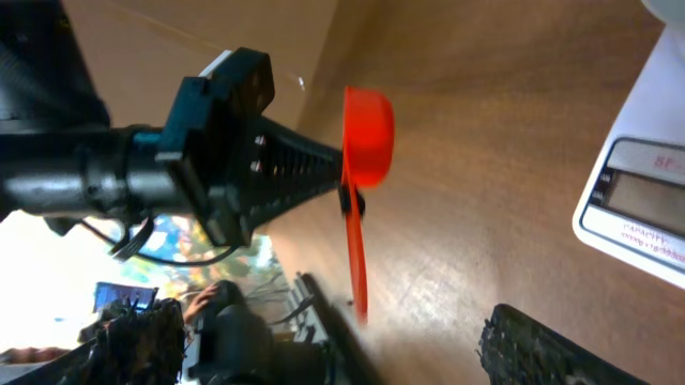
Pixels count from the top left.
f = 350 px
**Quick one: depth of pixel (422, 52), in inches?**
17.2 in.

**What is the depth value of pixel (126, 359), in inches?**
2.6 in.

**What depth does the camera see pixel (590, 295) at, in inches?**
8.1 in.

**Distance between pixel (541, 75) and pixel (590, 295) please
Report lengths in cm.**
16.8 cm.

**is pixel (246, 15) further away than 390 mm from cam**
Yes.

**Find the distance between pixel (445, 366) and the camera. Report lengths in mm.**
288 mm.

